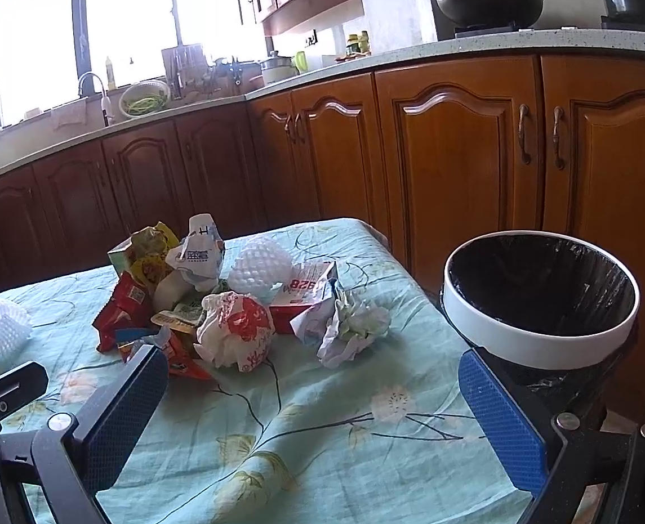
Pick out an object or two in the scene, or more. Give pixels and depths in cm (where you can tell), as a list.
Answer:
- white bin [539, 345]: 20.2 cm
- white foam net [260, 272]

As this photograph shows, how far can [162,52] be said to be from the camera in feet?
5.045

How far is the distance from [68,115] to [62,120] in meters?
0.045

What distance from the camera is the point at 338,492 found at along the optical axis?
16.1cm

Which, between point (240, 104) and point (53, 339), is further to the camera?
point (240, 104)

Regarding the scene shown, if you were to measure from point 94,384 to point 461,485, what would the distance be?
0.991 feet

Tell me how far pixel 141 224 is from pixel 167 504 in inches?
58.52

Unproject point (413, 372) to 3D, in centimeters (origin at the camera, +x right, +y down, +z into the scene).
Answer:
(6.5, 7.9, 23.4)

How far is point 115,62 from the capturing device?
1518 mm

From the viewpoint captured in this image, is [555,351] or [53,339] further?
[53,339]

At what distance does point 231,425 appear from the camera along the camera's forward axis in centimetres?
21.3

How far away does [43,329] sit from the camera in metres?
0.345

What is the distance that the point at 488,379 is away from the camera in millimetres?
87

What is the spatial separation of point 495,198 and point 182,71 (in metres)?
1.696

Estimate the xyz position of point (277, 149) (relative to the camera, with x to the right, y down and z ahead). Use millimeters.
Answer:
(-187, -471, 1392)

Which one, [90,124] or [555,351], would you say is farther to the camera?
[90,124]

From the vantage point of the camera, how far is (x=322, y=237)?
1.609ft

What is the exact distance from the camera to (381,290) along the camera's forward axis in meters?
0.342
